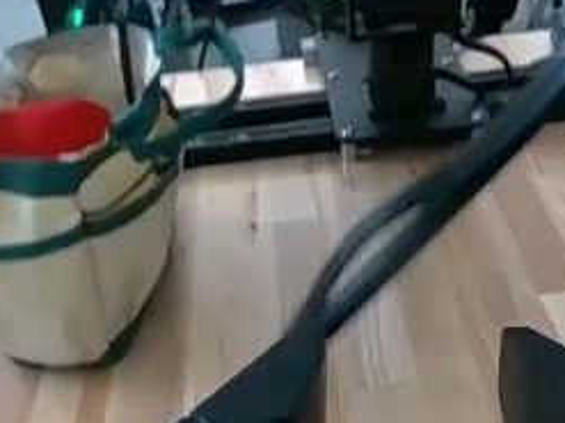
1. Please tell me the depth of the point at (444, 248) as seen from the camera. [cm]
Around 50.6 cm.
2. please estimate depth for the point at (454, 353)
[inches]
Around 16.8 in.
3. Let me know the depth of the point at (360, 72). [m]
Around 0.686 m.
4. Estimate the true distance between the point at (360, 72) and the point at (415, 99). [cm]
Around 9.5 cm.
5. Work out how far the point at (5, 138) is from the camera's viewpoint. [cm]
Around 47.3 cm.
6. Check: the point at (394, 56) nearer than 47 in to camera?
Yes.
